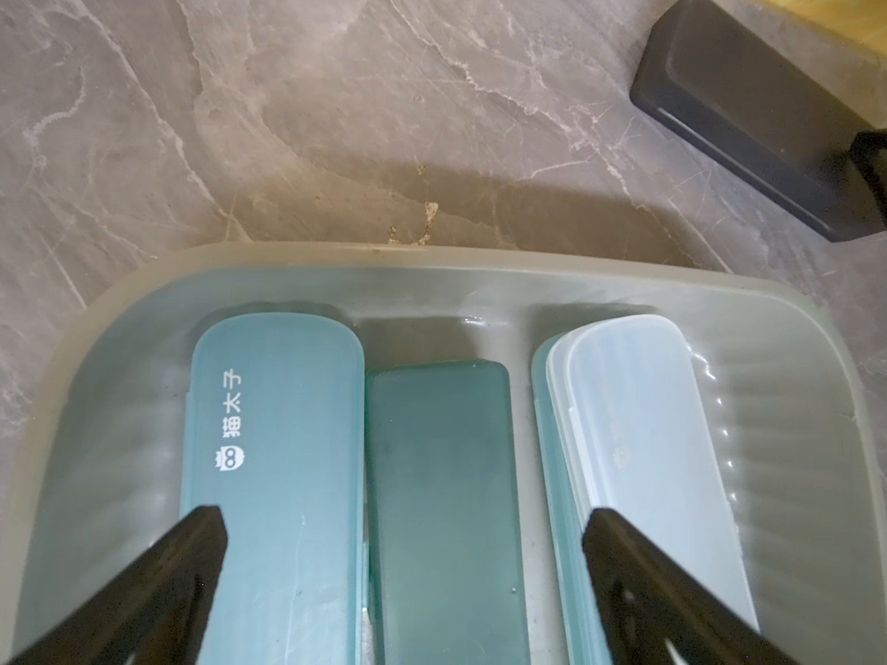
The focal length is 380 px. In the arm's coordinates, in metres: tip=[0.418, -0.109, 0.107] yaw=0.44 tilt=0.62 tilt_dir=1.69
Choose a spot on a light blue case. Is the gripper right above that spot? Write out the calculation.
Light blue case: pixel (275, 464)
Where the gripper would land: (358, 455)
Gap right in the image ≈ -0.036 m
Gap up in the image ≈ -0.001 m
Image right, in the arm's axes = (cos(yaw), sin(yaw)) = (cos(0.44), sin(0.44)) = (0.905, 0.426)
Image up, in the arm's axes = (-sin(yaw), cos(yaw)) = (-0.426, 0.905)
Move = gap right × image right + gap up × image up = -0.036 × (0.905, 0.426) + (-0.001) × (-0.426, 0.905) = (-0.032, -0.016) m
New position = tip + move = (0.418, -0.109) + (-0.032, -0.016) = (0.386, -0.125) m
Distance to move = √((-0.032)² + (-0.016)²) = 0.036 m
Lined up (within 0.02 m)? 0.036 ≥ 0.02, so no
